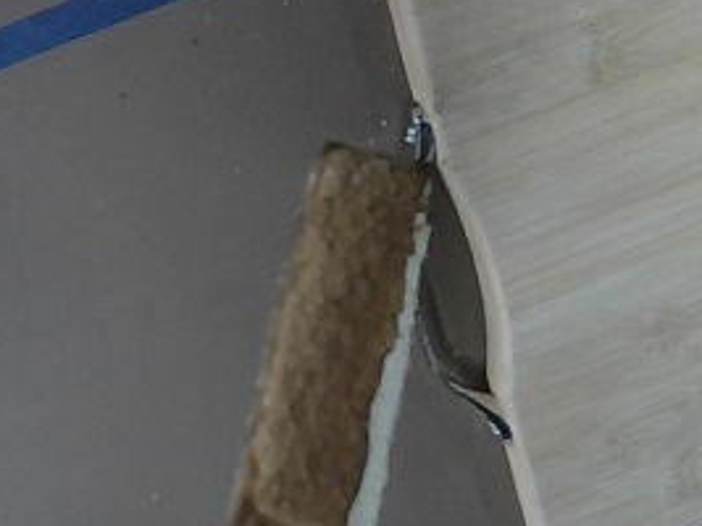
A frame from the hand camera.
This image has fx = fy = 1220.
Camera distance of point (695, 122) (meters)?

0.355m

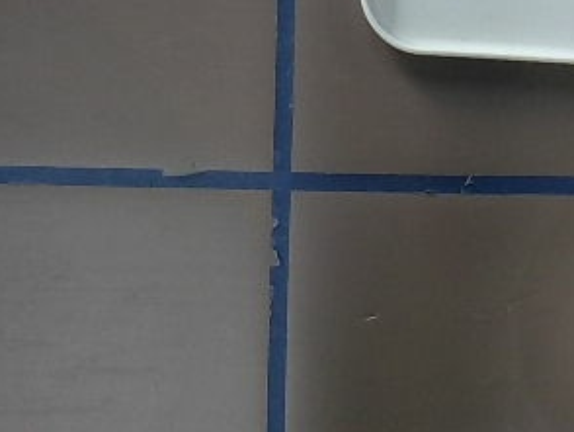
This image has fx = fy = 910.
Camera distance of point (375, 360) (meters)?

0.493m

